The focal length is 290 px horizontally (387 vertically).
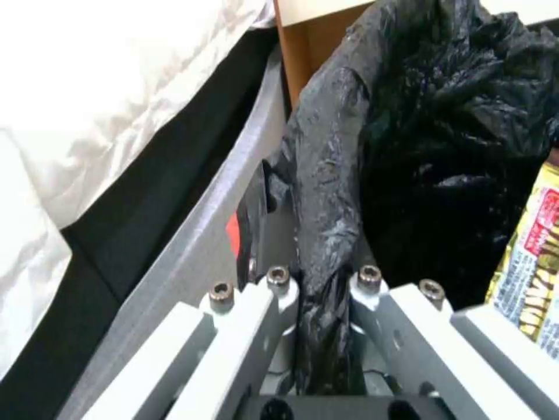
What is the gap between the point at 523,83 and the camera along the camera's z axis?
16.2cm

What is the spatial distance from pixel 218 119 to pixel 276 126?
9.78 inches

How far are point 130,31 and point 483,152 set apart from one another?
38.3 centimetres

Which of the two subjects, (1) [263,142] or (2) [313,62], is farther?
(2) [313,62]

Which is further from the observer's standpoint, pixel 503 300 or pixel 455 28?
pixel 503 300

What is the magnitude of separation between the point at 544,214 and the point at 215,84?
55.1cm

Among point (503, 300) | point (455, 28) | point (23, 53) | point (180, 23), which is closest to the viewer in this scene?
point (455, 28)

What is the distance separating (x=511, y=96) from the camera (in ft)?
0.544

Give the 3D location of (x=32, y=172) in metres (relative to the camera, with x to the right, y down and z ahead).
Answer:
(-0.213, -0.024, 0.243)

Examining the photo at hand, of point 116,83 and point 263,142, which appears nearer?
point 116,83

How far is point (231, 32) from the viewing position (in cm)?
59.8

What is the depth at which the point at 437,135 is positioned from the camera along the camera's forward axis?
0.183 meters

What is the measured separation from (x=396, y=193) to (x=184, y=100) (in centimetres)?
39.5

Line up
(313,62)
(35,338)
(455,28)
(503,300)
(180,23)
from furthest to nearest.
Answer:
(313,62) > (180,23) > (35,338) > (503,300) > (455,28)

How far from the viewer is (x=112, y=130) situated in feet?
1.103

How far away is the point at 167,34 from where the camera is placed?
411 millimetres

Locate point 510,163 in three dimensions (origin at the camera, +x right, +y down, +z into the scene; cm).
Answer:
(14.7, -2.2, 17.8)

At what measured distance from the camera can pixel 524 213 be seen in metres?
0.178

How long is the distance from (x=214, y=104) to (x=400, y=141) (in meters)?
0.476

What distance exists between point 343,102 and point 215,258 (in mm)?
446

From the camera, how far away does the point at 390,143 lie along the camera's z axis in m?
0.182

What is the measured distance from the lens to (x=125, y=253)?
0.411m

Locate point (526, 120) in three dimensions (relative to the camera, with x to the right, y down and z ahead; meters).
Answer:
(0.148, -0.040, 0.167)
